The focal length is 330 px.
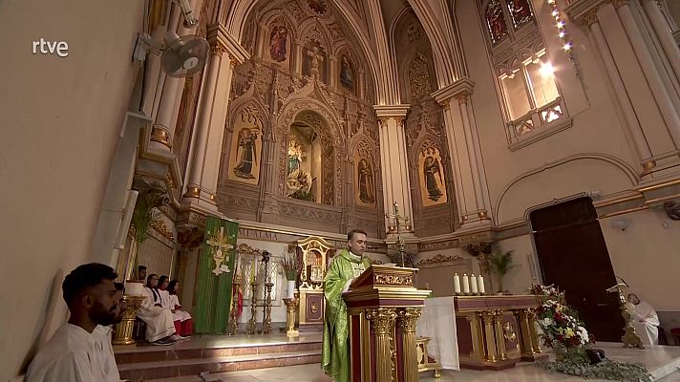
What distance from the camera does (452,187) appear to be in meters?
12.8

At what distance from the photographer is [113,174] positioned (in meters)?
3.58

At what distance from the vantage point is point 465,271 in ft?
37.7

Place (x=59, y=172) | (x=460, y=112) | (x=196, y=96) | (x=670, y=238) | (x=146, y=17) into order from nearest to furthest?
(x=59, y=172), (x=146, y=17), (x=670, y=238), (x=196, y=96), (x=460, y=112)

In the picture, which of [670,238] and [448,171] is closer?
[670,238]

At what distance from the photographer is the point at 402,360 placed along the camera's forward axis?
3309mm

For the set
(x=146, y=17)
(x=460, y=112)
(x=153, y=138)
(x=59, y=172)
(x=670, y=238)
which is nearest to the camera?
(x=59, y=172)

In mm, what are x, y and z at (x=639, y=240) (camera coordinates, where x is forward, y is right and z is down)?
(7730, 7077, 1163)

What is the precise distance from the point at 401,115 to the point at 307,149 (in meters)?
4.49

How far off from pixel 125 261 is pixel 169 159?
2.01 metres

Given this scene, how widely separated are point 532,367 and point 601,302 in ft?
15.2

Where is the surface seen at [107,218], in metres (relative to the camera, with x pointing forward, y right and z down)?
(3.43, -2.44, 0.29)

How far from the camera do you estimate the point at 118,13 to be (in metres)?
2.20

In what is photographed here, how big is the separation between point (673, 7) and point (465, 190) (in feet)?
25.1

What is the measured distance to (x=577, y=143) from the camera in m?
9.30

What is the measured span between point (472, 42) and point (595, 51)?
4.93m

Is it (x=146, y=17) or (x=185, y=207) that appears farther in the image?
(x=185, y=207)

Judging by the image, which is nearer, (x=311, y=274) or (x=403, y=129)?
(x=311, y=274)

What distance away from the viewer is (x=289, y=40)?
13.9 m

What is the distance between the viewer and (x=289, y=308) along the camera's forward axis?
340 inches

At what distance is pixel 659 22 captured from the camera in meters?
8.45

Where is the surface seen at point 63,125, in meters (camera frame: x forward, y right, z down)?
(1.43, -1.21, -0.29)

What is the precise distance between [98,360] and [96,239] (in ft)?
6.15
